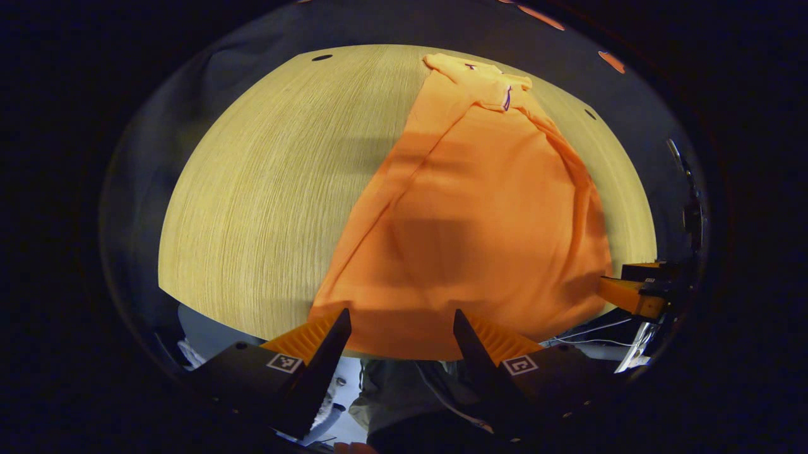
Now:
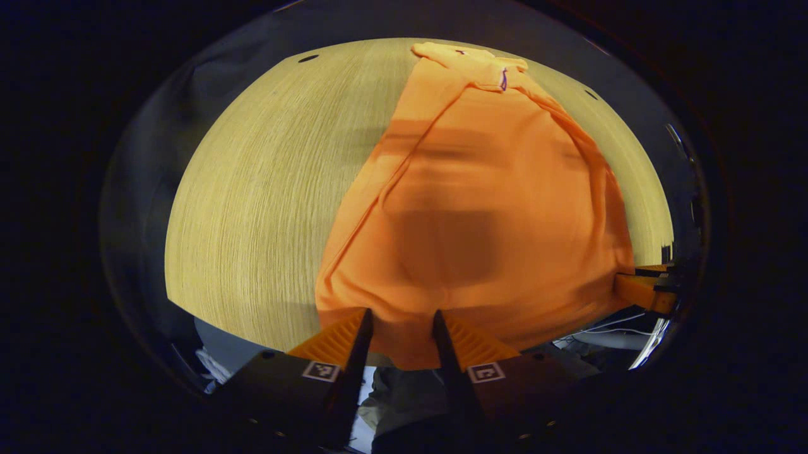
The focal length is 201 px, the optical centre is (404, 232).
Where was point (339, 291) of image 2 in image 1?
[346, 289]
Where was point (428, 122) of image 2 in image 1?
[436, 136]
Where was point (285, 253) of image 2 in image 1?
[294, 250]
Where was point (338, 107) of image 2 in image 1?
[351, 113]
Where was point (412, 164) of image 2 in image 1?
[419, 175]
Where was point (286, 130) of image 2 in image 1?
[299, 130]
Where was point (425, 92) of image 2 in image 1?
[434, 107]
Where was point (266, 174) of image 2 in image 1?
[278, 172]
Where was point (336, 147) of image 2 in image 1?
[349, 153]
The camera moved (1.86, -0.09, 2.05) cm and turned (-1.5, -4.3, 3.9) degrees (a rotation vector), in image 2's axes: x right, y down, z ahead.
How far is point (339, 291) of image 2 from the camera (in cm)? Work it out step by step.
In image 1: (346, 289)
Lens distortion: too large to triangulate
Depth ≈ 15.1 cm
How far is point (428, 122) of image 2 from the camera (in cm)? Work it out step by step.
In image 1: (436, 136)
Lens distortion: too large to triangulate
Depth ≈ 19.1 cm
